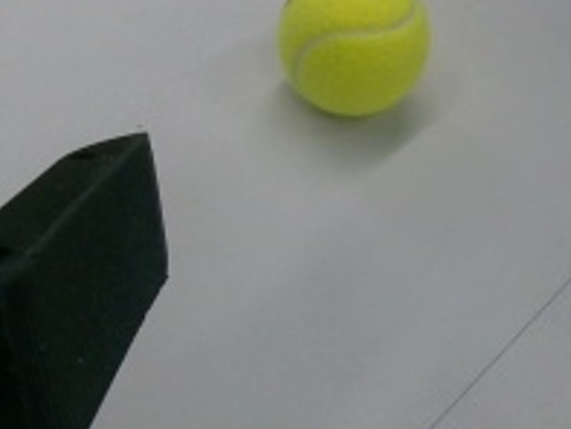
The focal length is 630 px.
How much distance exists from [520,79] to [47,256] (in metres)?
0.295

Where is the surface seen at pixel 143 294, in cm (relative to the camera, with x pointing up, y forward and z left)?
(-1.2, 9.8, 2.1)

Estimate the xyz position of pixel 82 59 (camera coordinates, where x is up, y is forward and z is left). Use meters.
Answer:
(0.073, 0.312, 0.093)

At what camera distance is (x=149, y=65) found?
0.311 meters

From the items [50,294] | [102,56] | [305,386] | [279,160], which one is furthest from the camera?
[102,56]

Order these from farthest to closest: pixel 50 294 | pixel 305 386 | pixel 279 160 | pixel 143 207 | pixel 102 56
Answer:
pixel 102 56 > pixel 279 160 > pixel 305 386 > pixel 143 207 > pixel 50 294

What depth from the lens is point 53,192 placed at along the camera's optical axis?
84 millimetres

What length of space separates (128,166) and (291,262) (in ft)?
0.506

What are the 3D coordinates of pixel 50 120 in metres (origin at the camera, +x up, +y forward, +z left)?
(0.040, 0.286, 0.099)

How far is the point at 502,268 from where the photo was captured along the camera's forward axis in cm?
24.5

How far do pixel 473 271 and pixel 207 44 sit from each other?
0.174 metres

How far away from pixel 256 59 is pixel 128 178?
23.4 cm

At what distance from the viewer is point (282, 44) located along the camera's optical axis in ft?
0.884

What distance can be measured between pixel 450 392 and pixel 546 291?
0.204 feet

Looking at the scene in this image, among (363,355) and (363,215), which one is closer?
(363,355)

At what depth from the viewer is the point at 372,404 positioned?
21.0 cm

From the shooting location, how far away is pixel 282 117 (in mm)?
292

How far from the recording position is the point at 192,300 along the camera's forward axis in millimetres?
232

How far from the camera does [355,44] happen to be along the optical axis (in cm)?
24.9

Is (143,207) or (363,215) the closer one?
(143,207)

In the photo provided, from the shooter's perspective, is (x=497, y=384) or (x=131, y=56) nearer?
(x=497, y=384)

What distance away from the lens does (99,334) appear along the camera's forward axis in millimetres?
85

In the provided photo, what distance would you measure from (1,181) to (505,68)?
243 millimetres
